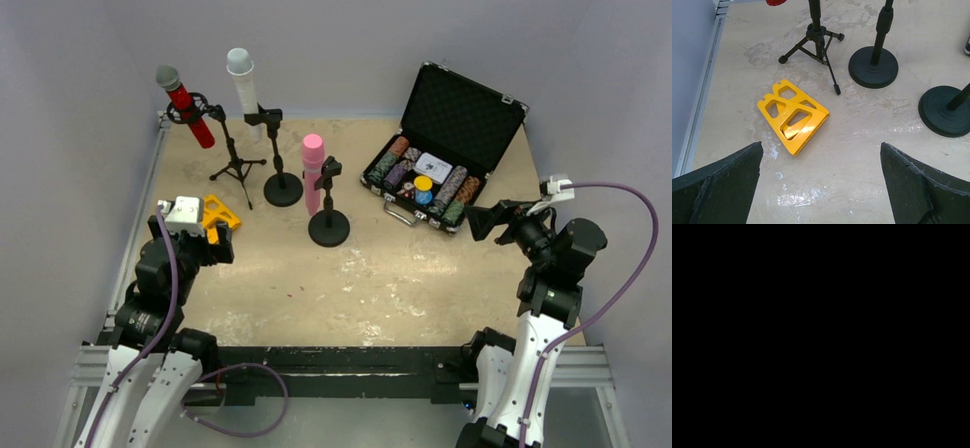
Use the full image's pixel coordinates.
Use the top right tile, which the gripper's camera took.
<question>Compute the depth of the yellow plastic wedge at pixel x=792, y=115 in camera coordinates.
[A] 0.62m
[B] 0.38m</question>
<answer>B</answer>
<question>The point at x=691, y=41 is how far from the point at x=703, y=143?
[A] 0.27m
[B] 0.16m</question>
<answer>A</answer>
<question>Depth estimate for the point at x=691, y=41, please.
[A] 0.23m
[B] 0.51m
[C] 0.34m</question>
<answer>B</answer>
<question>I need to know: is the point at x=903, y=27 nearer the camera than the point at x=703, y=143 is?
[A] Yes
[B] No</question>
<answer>B</answer>
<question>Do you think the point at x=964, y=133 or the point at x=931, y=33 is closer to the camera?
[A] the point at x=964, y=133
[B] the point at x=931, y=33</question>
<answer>A</answer>
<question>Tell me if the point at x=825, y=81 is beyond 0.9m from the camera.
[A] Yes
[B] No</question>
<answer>B</answer>
